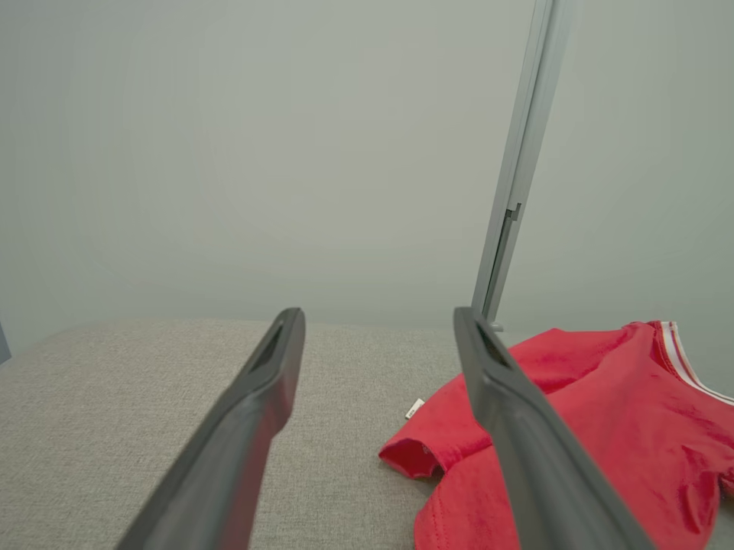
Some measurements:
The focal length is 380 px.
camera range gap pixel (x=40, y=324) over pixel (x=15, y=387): 15.9 inches
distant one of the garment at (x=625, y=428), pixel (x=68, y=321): Pixel (x=68, y=321)
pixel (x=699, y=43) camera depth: 24.1 inches
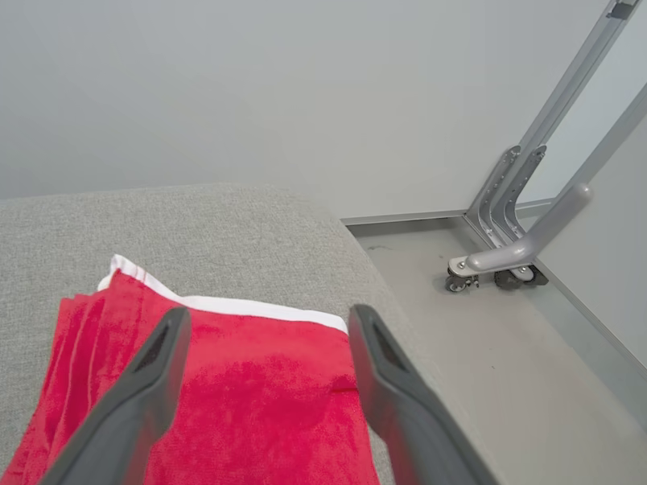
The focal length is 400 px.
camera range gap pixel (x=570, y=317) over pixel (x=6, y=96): 12.8 inches
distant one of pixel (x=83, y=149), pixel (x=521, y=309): Pixel (x=521, y=309)
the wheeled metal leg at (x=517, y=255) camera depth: 29.4 inches
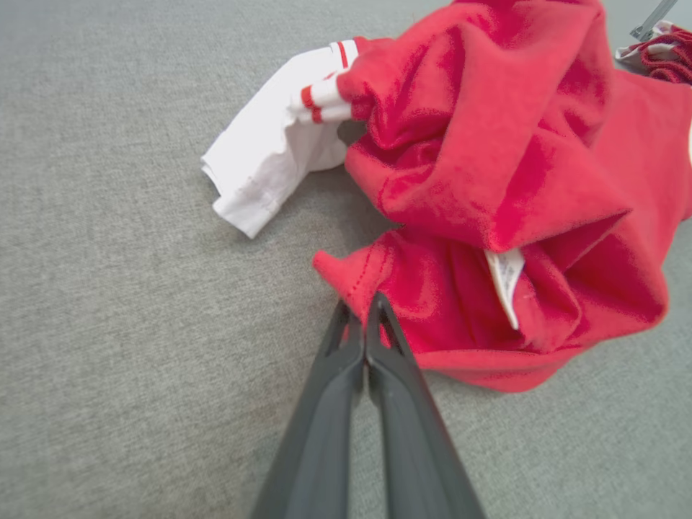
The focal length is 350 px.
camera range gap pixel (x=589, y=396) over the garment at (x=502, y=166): 2.6 inches
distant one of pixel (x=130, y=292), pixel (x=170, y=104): Pixel (x=170, y=104)
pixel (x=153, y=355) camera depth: 4.8 inches
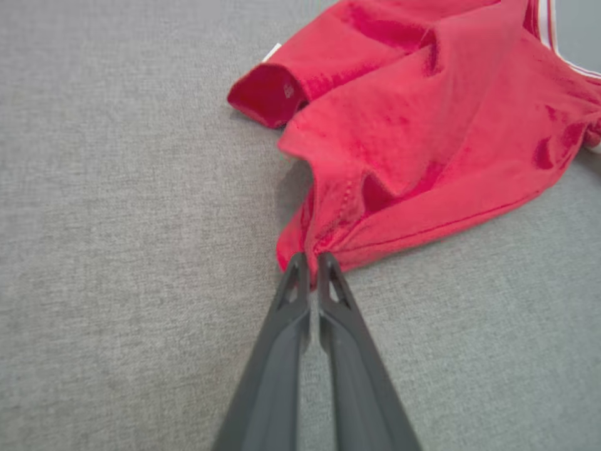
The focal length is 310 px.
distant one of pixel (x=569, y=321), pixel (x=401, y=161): Pixel (x=569, y=321)
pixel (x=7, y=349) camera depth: 4.3 inches
